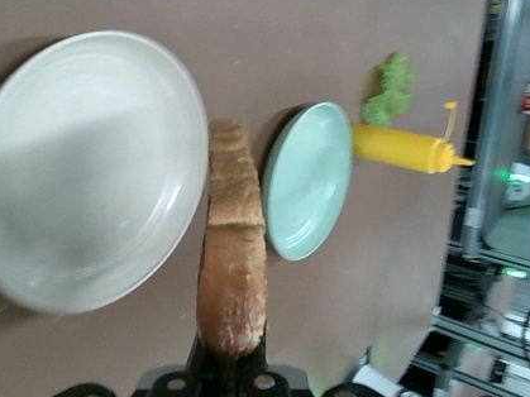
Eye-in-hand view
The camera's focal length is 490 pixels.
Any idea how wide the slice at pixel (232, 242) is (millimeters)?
roughly 19 millimeters
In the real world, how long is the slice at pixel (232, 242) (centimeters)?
My estimate is 3.7 centimeters.
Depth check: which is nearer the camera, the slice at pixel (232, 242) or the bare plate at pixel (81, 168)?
The slice is nearer.
